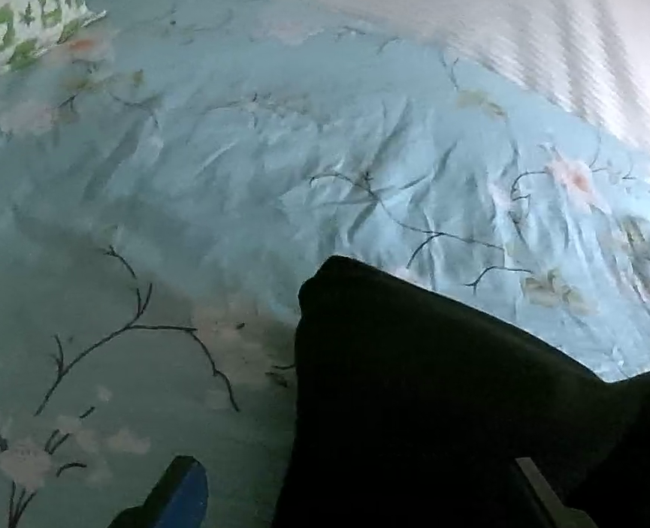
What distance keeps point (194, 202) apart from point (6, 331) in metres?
0.155

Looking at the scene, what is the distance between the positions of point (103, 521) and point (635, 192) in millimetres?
760

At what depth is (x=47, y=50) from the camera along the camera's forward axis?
1.393 feet

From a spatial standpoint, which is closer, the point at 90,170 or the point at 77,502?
the point at 77,502

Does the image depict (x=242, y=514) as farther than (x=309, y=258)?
No

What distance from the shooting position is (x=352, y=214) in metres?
0.356

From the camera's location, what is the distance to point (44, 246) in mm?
255

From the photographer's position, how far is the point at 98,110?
0.362 metres

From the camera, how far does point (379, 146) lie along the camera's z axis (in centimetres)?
43.7

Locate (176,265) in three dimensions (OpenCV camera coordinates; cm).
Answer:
(-9.0, -0.1, 27.4)

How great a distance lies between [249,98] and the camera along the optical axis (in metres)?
0.432

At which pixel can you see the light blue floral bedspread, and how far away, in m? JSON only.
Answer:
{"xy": [77, 256], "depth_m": 0.258}

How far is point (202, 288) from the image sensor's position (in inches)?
10.54

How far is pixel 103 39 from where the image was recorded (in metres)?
0.453

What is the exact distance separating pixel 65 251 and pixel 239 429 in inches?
6.18

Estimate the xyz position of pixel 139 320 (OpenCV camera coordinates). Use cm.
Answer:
(-10.2, 2.8, 24.0)

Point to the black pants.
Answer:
[438,481]

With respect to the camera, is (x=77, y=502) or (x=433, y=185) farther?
(x=433, y=185)

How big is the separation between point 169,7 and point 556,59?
55.1 centimetres
